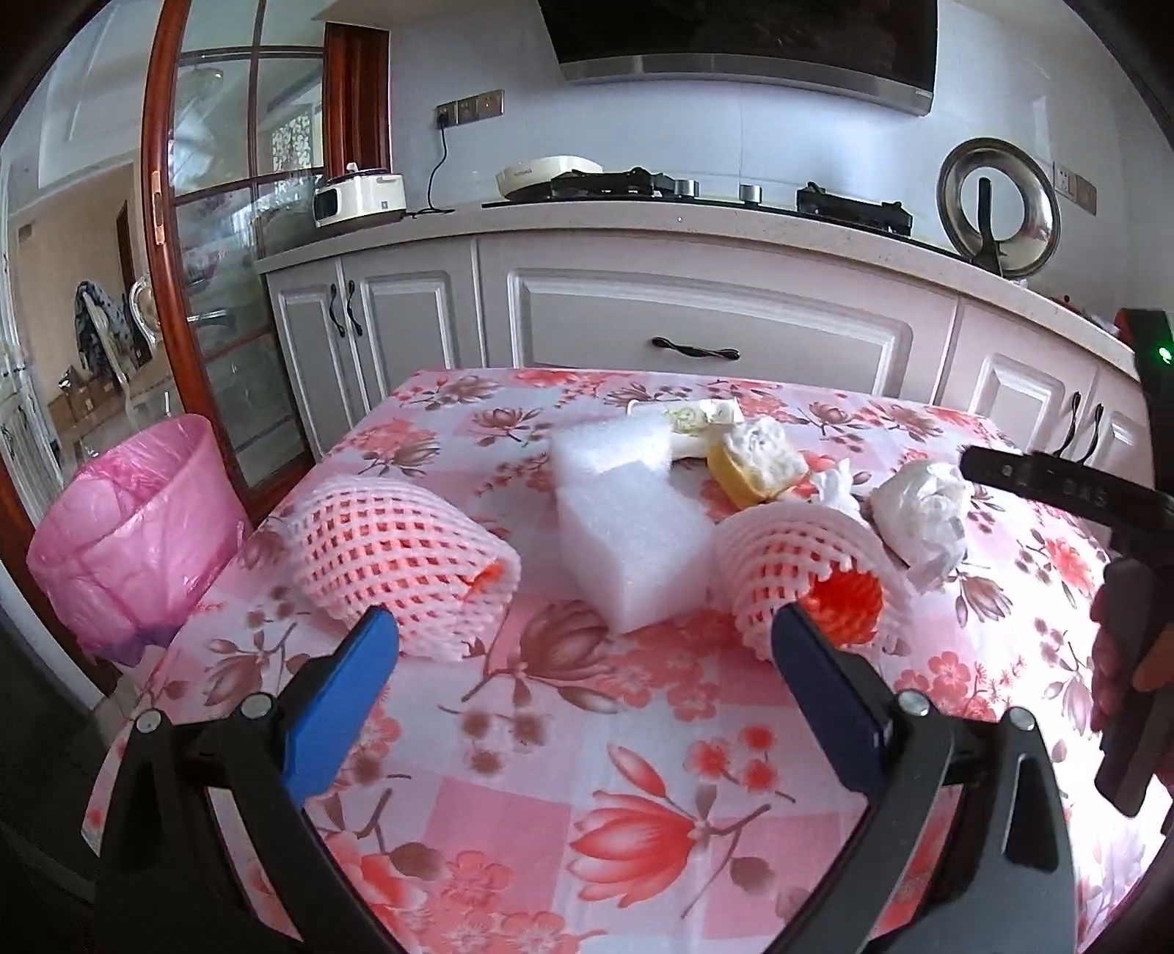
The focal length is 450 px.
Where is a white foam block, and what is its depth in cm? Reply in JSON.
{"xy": [632, 536], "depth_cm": 19.7}
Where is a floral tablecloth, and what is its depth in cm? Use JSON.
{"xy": [661, 749], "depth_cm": 17.0}
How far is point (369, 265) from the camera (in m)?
0.767
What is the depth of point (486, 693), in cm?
19.4
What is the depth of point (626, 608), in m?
0.201
